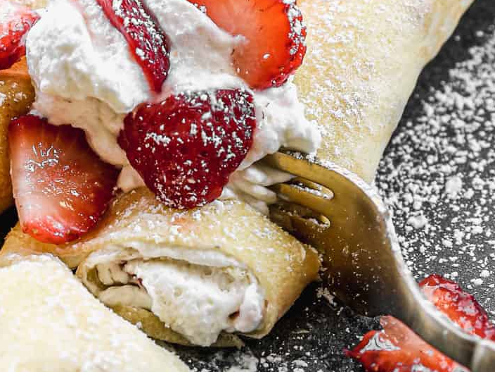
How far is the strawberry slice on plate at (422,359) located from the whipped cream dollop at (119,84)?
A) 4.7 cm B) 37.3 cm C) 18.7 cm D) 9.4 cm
D
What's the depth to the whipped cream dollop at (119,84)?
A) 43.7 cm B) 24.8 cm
A
